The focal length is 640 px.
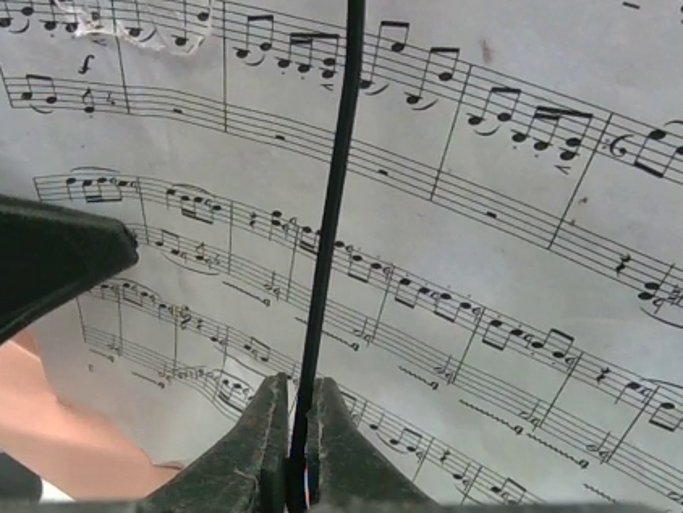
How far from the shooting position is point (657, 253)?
0.416 ft

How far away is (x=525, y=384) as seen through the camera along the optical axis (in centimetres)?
14.8

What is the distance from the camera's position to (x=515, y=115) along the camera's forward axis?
12.6cm

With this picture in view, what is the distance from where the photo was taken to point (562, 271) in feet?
0.44

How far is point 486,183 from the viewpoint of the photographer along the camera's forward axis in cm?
13.4

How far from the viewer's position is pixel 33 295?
152 millimetres

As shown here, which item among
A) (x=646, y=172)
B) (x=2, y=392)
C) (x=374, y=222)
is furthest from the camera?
(x=2, y=392)

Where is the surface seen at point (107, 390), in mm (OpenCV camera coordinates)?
(-75, 43, 199)

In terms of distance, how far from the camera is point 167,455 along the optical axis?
0.20m

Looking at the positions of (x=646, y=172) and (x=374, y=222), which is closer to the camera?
(x=646, y=172)

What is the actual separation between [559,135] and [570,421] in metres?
0.07

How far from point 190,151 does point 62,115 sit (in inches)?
1.21

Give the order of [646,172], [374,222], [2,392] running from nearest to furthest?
[646,172] < [374,222] < [2,392]

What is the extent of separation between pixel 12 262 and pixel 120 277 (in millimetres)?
32

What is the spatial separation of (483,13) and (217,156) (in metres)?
0.07

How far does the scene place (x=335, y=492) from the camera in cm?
7.9

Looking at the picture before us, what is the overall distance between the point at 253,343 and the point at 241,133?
58 millimetres

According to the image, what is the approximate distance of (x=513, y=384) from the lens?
0.15m

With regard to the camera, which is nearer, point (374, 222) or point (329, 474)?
point (329, 474)

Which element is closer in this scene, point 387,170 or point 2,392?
point 387,170

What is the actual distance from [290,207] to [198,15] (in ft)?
0.15

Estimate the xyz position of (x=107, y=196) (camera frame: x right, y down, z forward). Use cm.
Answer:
(-5.8, -1.5, 15.8)

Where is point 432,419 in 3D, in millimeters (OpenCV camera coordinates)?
(24, 42, 162)
